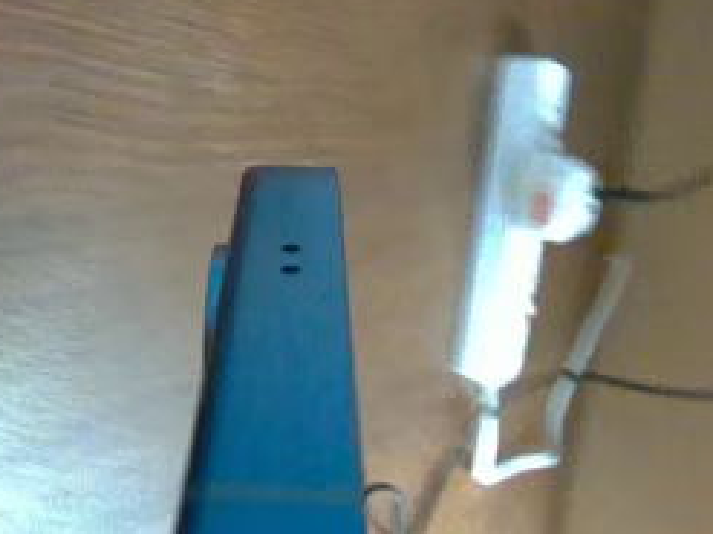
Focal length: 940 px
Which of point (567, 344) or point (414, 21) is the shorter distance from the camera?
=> Point (414, 21).
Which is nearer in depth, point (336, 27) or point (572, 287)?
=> Point (336, 27).
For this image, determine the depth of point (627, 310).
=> Roughly 96.4 cm.
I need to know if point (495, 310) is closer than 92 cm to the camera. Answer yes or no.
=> Yes.
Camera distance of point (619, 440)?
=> Roughly 98.1 cm.
